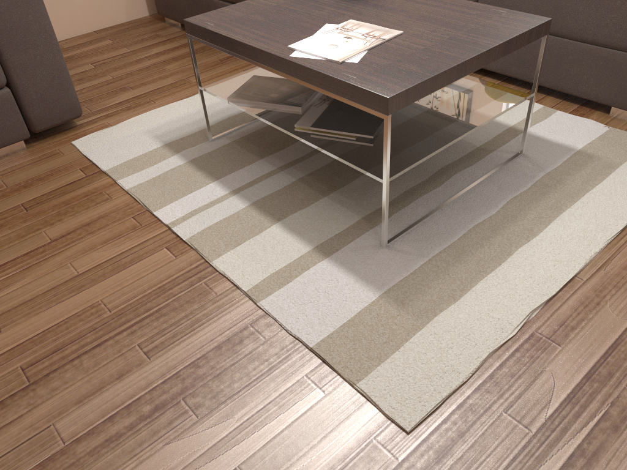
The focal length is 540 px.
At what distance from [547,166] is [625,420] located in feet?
3.75

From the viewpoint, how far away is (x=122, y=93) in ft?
9.97

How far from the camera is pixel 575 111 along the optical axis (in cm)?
255

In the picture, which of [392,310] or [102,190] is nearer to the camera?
[392,310]

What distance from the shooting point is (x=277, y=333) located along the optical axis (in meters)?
1.60

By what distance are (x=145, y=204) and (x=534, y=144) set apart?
1644 mm

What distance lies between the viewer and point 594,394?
1380 millimetres

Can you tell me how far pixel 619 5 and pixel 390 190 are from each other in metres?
1.22

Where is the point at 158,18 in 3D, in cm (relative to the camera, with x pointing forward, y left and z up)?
(408, 116, 162)

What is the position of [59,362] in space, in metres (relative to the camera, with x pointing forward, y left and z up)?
(1.57, 0.74, -0.37)

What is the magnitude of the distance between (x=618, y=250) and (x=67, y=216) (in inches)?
79.2

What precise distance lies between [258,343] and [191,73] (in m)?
2.13

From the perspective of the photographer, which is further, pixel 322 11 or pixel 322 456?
pixel 322 11

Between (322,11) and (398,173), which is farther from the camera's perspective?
(322,11)

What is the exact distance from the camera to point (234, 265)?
1.84 meters

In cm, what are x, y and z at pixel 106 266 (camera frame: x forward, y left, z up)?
(189, 72, -11)

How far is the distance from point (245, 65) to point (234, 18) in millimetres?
1108

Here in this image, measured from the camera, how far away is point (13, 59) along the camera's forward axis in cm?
238

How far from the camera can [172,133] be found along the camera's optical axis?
2.61 meters

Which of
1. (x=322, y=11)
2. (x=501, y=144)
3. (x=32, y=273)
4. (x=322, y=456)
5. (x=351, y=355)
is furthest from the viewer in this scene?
(x=501, y=144)

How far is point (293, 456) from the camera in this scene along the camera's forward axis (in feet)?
4.26

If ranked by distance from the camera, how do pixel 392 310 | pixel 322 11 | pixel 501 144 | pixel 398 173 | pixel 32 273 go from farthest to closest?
pixel 501 144 > pixel 322 11 > pixel 32 273 > pixel 398 173 > pixel 392 310

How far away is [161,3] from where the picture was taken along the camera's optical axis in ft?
12.6
